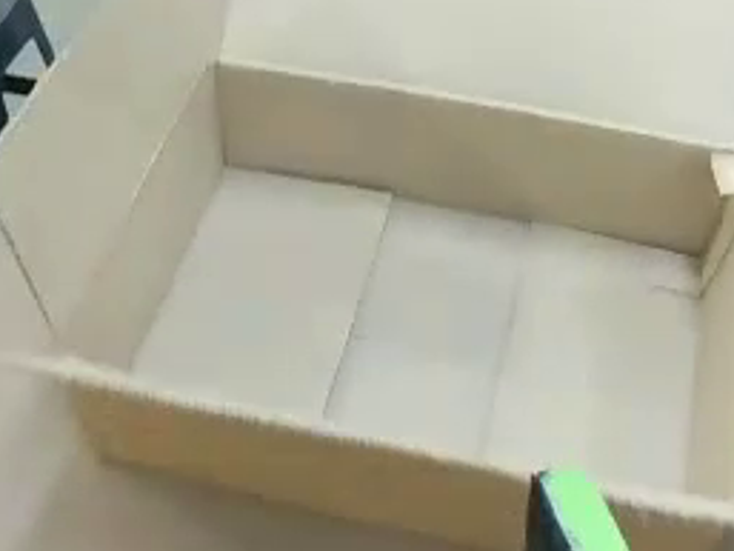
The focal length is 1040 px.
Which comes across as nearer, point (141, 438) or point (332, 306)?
point (141, 438)

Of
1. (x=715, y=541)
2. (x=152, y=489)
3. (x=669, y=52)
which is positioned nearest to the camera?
(x=715, y=541)

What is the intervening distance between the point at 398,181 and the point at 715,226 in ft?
0.725

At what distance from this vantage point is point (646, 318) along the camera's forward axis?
0.667 metres

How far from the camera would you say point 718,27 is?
0.641 metres

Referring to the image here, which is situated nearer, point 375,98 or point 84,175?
point 84,175

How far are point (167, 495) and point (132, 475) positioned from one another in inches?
0.96

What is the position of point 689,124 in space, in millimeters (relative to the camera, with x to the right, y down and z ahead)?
(210, -94, 642)

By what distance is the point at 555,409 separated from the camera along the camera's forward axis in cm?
62.1

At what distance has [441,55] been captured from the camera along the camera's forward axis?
663 mm

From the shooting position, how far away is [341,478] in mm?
530

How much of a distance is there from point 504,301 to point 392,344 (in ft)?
0.267

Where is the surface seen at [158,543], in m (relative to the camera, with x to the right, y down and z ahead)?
(-0.111, 0.149, 0.550)

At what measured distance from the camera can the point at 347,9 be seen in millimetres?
667

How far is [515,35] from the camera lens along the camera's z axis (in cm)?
66.0

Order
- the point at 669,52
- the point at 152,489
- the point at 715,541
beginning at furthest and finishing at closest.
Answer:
the point at 669,52 > the point at 152,489 > the point at 715,541

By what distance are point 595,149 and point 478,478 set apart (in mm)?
252

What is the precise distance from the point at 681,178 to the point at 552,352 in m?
0.140

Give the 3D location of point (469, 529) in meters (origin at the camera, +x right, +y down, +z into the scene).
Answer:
(0.058, 0.135, 0.543)

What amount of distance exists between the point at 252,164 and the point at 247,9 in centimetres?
11.5

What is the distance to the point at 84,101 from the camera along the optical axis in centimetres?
49.9

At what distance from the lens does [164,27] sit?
58.0 cm

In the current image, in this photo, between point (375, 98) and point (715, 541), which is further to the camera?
point (375, 98)
